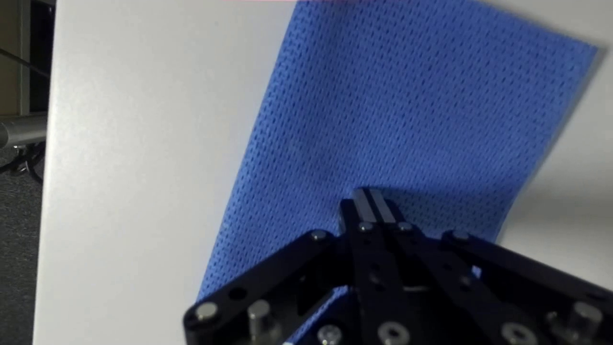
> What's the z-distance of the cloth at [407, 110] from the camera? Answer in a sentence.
From the lens, the cloth at [407, 110] is about 16.3 cm away.
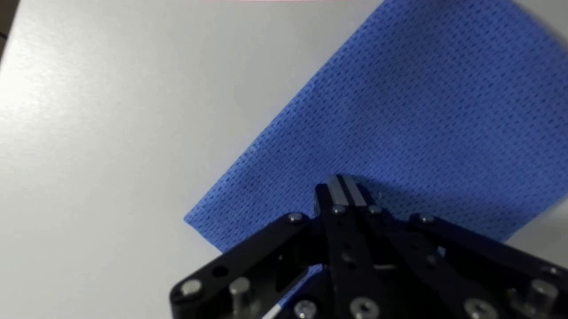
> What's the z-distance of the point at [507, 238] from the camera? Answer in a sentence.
From the lens, the point at [507, 238] is about 17.9 cm away.
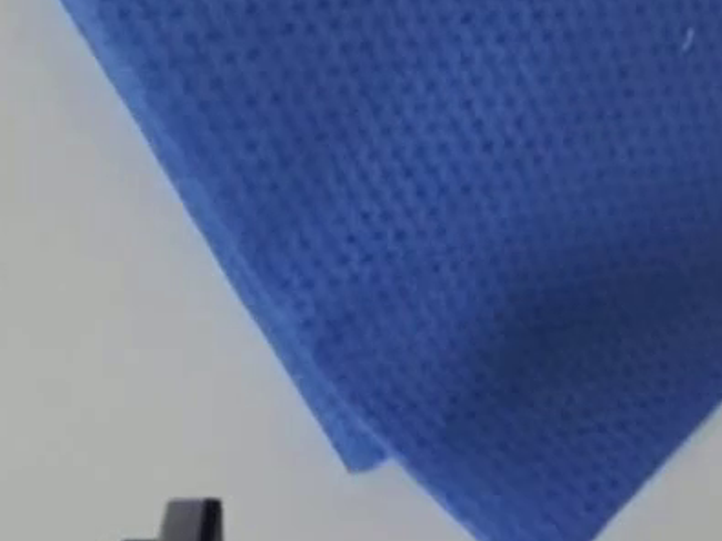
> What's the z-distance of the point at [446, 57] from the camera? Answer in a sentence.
From the lens, the point at [446, 57] is about 22.8 cm away.
